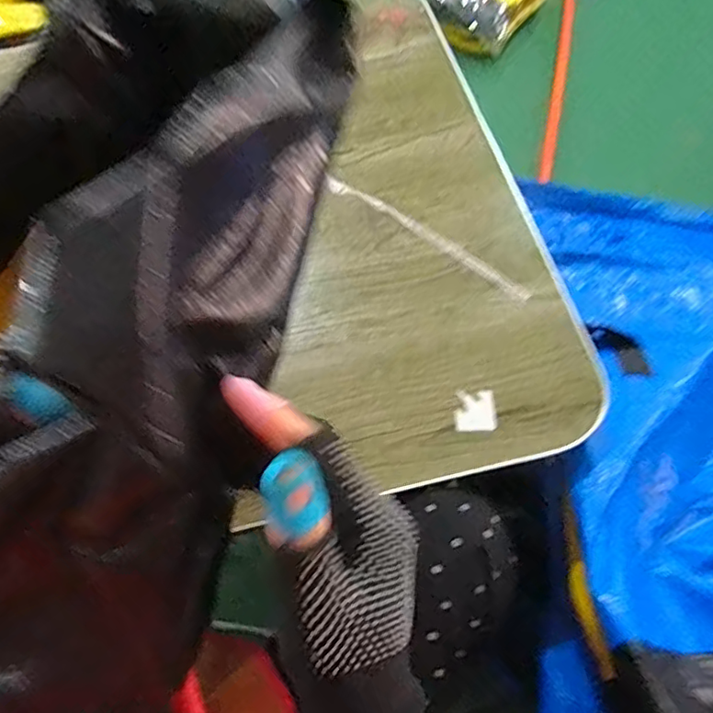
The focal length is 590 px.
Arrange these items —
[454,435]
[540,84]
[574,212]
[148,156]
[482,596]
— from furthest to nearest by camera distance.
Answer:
1. [540,84]
2. [574,212]
3. [454,435]
4. [482,596]
5. [148,156]

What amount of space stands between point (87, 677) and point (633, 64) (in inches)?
63.10

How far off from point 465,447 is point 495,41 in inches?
46.12

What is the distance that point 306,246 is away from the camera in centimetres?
28.6

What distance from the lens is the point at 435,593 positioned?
399mm

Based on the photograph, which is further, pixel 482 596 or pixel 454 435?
pixel 454 435

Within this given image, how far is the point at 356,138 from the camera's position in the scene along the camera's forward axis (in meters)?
0.605

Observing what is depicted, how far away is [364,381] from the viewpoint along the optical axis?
1.574 ft

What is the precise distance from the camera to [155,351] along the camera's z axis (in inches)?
8.27

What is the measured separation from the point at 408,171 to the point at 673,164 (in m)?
0.820

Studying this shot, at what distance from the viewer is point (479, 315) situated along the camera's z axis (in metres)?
0.507

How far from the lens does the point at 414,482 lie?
1.446 feet

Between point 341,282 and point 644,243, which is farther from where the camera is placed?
point 644,243

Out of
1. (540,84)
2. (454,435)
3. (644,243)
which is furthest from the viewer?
(540,84)

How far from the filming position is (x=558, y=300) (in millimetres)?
514

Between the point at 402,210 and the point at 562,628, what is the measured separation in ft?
1.345

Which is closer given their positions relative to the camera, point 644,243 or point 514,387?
point 514,387

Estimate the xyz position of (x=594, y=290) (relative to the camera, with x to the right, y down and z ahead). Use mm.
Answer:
(256, -69, 646)

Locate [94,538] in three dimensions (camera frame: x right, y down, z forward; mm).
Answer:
(-112, 78, 243)

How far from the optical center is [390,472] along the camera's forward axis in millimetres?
443

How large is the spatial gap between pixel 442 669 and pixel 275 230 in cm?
32.4

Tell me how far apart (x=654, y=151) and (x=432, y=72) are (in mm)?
740

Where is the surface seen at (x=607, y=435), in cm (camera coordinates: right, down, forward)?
(20.8, 6.6, 48.9)
